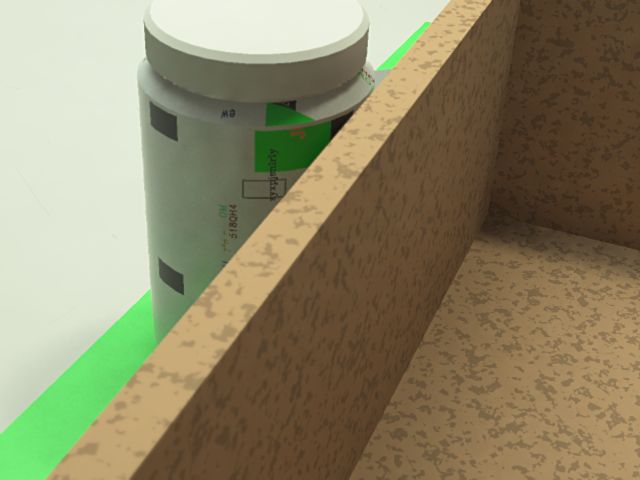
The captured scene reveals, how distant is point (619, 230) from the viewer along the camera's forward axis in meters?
0.447

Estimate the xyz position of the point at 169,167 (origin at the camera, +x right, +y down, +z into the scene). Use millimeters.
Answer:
(-45, -22, 320)

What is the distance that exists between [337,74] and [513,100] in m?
0.148

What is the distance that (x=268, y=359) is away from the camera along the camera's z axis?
230 mm

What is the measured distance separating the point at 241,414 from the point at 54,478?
54mm

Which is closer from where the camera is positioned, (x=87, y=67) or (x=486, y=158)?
(x=486, y=158)

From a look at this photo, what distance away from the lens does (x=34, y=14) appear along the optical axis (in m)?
0.642

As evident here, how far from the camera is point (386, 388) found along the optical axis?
13.99 inches

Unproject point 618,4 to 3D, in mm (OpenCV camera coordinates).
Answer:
(112, -88, 398)

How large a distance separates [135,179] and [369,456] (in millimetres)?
202

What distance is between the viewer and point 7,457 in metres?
0.342

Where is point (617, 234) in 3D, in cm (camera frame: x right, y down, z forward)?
(12.5, -0.2, 44.8)

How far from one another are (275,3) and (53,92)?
265 millimetres

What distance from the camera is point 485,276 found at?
0.428 m

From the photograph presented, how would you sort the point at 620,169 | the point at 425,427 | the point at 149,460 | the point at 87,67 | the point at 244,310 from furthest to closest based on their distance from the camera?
the point at 87,67 → the point at 620,169 → the point at 425,427 → the point at 244,310 → the point at 149,460

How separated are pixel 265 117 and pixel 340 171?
0.048 meters

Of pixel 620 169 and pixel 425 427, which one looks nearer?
pixel 425 427

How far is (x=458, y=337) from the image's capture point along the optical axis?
39.6cm

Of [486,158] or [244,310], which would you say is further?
[486,158]

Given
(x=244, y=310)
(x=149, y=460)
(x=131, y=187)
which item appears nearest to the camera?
(x=149, y=460)

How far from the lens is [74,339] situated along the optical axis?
394mm

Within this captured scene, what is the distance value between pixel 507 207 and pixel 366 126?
0.193 meters

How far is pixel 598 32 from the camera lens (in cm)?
40.7
